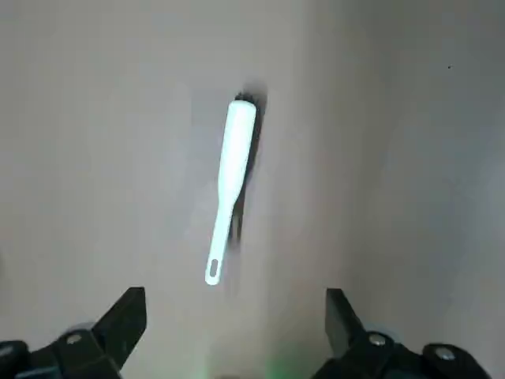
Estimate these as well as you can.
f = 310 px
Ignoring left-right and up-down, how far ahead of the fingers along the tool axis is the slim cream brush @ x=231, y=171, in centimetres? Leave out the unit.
30.0
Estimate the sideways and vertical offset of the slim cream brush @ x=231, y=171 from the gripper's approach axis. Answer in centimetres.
2.9 left; 4.5 up
